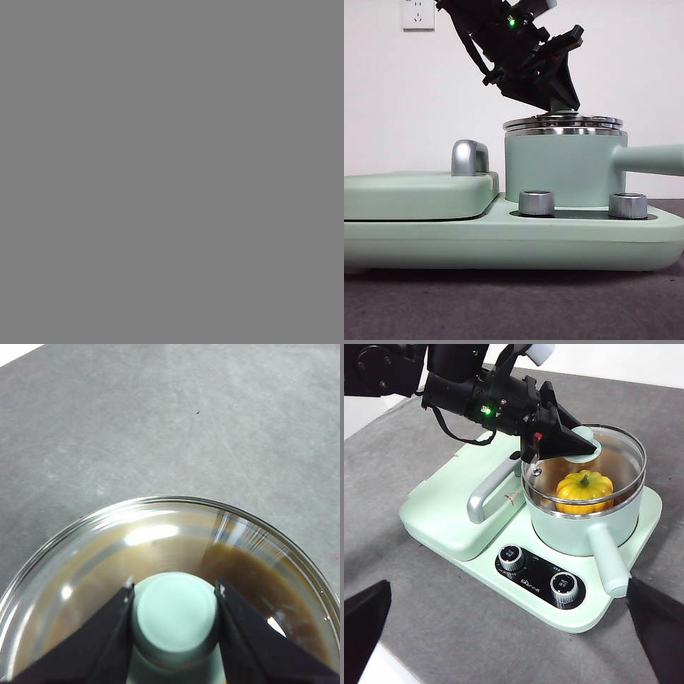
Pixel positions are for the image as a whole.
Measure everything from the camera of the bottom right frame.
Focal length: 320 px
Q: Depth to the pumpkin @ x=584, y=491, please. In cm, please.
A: 44.1
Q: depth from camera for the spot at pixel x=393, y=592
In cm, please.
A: 52.4
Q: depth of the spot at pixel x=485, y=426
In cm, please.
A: 35.8
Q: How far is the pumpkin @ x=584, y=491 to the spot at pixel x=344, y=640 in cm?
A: 38.3
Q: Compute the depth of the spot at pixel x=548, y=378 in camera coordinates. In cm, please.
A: 89.0
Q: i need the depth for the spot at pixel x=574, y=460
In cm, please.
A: 39.7
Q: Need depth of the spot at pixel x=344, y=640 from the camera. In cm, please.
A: 9.3
